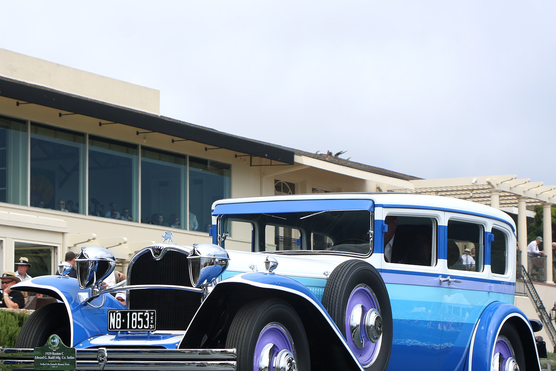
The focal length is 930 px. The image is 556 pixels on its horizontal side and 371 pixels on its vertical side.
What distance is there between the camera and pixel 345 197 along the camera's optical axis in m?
8.45

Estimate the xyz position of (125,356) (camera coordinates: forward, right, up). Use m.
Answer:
(6.33, -1.04, -1.17)

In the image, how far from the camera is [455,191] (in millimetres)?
33594

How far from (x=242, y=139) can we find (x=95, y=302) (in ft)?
66.2

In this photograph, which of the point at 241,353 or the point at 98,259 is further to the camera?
the point at 98,259

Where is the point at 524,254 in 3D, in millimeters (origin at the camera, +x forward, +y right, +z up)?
(33800, 8853, -2468)

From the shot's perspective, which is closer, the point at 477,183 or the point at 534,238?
the point at 477,183

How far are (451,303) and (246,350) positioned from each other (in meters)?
2.85

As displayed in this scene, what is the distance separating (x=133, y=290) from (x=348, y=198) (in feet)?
7.56

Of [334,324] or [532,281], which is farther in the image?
[532,281]

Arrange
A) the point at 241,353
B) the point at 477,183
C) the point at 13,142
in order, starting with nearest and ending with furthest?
the point at 241,353 → the point at 13,142 → the point at 477,183

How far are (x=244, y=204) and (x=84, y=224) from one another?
51.2 feet

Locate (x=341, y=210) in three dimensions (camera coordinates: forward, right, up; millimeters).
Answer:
(8437, 571, -230)

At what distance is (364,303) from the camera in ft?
23.9

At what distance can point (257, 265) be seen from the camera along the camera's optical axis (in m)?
7.38

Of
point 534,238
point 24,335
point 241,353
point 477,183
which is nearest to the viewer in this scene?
point 241,353

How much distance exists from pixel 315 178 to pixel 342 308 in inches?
1004

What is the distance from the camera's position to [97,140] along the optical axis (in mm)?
24650

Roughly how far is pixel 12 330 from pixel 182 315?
8.01 metres

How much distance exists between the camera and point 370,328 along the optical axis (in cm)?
727

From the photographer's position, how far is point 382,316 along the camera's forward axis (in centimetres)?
737

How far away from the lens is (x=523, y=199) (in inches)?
1354

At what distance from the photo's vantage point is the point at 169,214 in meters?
26.5
